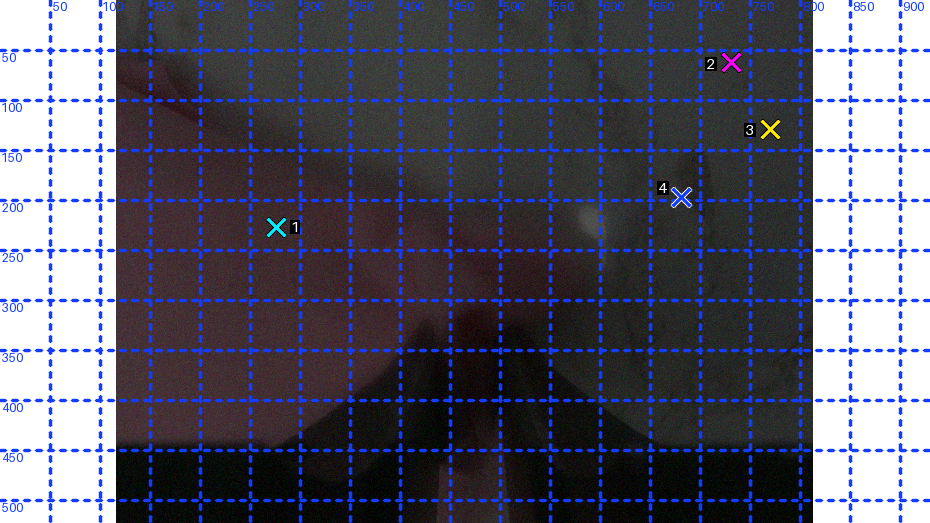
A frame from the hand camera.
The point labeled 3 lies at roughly 0.116 m from the camera.
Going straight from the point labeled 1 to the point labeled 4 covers 0.102 m.
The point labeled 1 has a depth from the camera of 0.161 m.
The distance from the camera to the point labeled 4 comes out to 0.127 m.
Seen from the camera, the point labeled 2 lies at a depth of 0.118 m.
